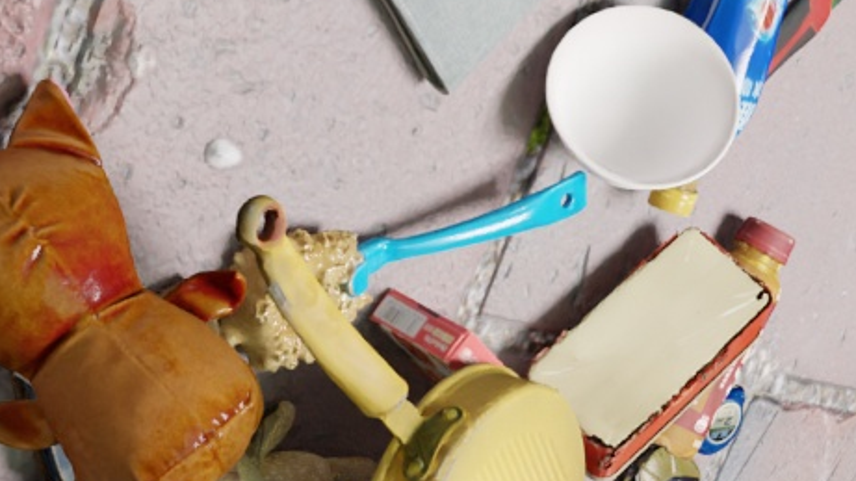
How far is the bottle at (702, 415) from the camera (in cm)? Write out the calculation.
Opposite edges: (772, 224), (683, 456)
Actual size ≈ 17.7 cm
Size in pixels = sqrt((772 - 683)^2 + (456 - 224)^2) = 248 px
Focal length ≈ 1700 px
Distance = focal length * actual size / size in pixels = 1700 * 17.7 / 248 = 121.3 cm
